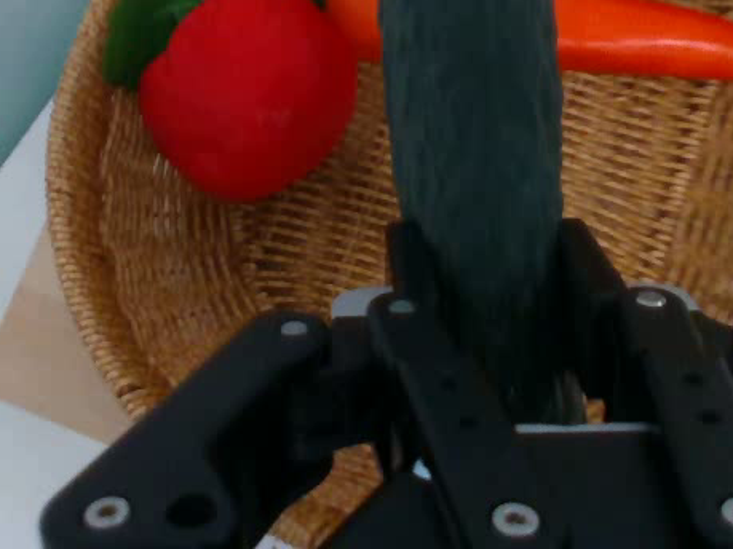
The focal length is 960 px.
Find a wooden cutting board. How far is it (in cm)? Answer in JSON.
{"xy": [39, 369], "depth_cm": 39.2}
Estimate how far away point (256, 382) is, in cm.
13.0
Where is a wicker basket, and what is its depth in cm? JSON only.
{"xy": [706, 185], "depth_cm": 36.5}
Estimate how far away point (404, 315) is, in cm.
14.0
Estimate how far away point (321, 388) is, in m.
0.140
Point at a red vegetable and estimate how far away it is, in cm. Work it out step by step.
Position in the image: (248, 94)
Opposite edges: (176, 167), (326, 17)
Size in the image = √((326 - 176)² + (167 - 17)²) = 212 px
True size ≈ 7.9 cm
Distance = focal length × true size / size in the image = 960 × 7.9 / 212 = 35.8 cm
